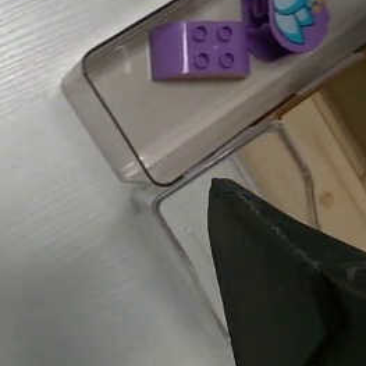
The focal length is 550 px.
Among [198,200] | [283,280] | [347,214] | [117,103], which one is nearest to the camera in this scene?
[283,280]

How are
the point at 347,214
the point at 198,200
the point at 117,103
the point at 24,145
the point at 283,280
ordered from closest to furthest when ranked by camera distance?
the point at 283,280 → the point at 24,145 → the point at 117,103 → the point at 198,200 → the point at 347,214

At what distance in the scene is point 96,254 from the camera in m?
0.32

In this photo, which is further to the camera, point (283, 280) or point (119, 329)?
point (119, 329)

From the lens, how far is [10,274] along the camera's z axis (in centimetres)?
30.4

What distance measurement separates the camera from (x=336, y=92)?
370 mm

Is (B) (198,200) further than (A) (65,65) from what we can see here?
Yes

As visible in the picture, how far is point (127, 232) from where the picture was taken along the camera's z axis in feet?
1.08

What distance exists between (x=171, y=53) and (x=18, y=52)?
0.295 feet

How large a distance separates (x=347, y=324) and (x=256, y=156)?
0.940 ft

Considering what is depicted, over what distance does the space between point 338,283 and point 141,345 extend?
269 mm

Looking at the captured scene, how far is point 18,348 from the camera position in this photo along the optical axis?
0.31 metres

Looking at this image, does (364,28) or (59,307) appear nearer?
(59,307)

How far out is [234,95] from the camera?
355mm

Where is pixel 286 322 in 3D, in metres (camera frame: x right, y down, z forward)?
(0.017, 0.023, 0.100)

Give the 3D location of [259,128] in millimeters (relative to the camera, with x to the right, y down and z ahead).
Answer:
(37, -28, 285)

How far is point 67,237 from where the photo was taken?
0.32 meters

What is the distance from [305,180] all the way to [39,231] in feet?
0.58

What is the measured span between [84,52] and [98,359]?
181 mm

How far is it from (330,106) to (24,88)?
202 mm

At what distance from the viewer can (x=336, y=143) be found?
1.262 ft

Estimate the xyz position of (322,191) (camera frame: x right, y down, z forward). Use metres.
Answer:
(0.089, 0.004, 0.381)

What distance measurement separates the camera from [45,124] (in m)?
0.31
